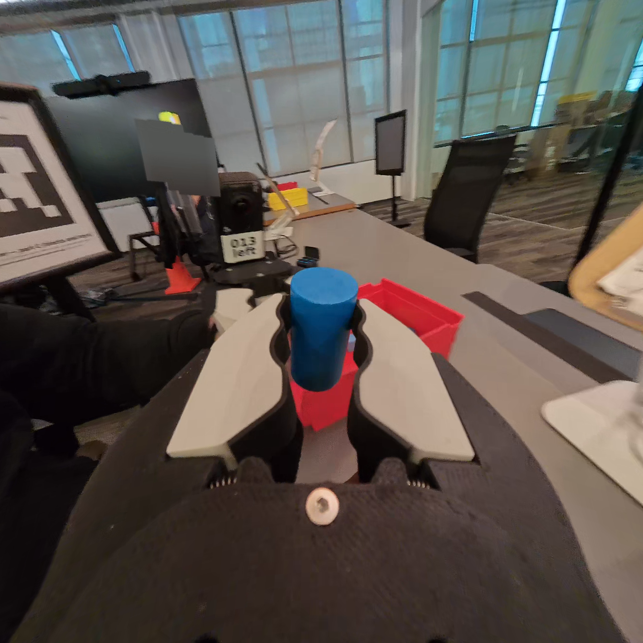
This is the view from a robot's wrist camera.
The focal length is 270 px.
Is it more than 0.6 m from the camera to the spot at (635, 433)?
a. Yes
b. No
b
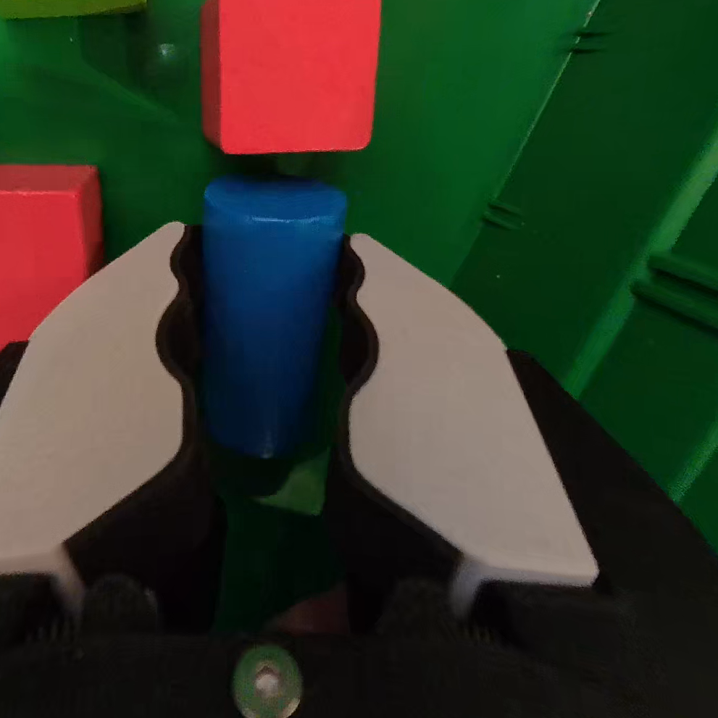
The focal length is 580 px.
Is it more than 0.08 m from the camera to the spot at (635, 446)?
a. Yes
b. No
a
